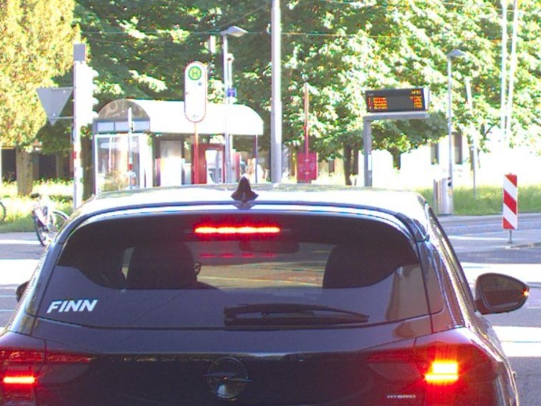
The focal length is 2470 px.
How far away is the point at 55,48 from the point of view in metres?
64.2

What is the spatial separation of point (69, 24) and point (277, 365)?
57672 millimetres

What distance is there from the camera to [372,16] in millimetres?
77818

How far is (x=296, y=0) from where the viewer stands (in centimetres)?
7461

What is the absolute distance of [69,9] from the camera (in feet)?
210

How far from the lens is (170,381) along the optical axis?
6.98 meters

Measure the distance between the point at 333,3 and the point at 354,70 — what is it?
2151mm

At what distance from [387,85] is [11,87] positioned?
1660cm

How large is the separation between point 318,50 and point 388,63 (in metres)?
2.17

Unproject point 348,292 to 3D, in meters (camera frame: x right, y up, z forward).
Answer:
(0.23, -0.26, 7.23)

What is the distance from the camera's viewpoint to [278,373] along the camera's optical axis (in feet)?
22.8

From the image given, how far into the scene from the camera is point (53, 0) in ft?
211

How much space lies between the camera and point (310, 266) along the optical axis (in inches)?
288

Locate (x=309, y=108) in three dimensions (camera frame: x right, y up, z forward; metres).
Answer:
(1.20, 2.90, 76.30)

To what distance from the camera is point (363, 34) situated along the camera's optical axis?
7654 cm

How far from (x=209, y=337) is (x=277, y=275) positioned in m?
0.40

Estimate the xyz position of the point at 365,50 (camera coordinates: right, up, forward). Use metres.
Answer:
(2.88, 4.64, 75.49)
